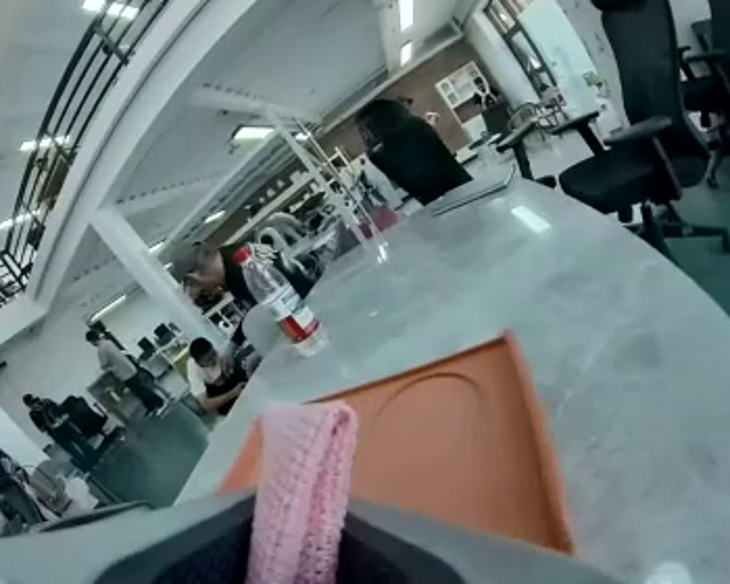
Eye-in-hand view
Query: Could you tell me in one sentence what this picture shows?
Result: It is a tilted view across a shiny tabletop in a busy indoor workspace, with people working in the background.
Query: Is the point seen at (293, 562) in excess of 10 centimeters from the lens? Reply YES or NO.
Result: NO
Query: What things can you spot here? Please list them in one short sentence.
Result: There is a plastic bottle, an orange tray, a pink knitted item, a grey table, office chairs and several people.
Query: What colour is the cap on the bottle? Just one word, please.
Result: Red
